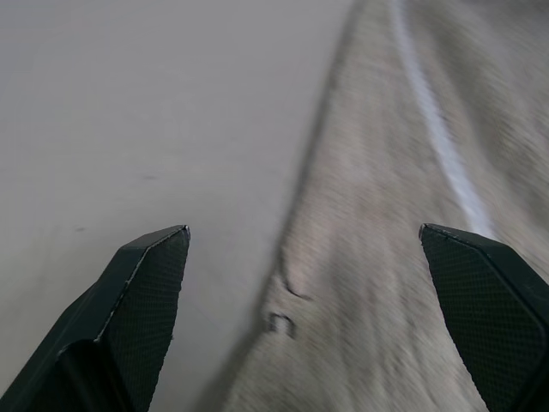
Prompt: depth check: the spot at pixel (474, 184) vs the spot at pixel (493, 295), which is farther
A) the spot at pixel (474, 184)
B) the spot at pixel (493, 295)
Response: A) the spot at pixel (474, 184)

Prompt: For this photo, is the spot at pixel (419, 166) or the spot at pixel (431, 226) closer to the camera?
A) the spot at pixel (419, 166)
B) the spot at pixel (431, 226)
Response: B) the spot at pixel (431, 226)

Prompt: How far is the spot at pixel (419, 166) to the spot at pixel (236, 245)?
A) 0.041 m
B) 0.062 m
C) 0.143 m
D) 0.094 m
Response: D) 0.094 m

